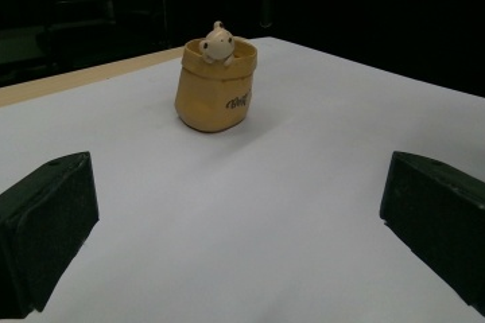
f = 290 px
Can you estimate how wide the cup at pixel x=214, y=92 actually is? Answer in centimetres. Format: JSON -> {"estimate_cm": 7.1}
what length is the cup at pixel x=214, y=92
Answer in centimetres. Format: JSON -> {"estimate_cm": 10.1}
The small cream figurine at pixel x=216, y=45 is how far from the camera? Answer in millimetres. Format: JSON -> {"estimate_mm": 247}
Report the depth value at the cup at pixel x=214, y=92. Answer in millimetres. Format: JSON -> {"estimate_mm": 279}
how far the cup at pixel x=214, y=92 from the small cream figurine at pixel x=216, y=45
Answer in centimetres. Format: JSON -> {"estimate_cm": 4.6}
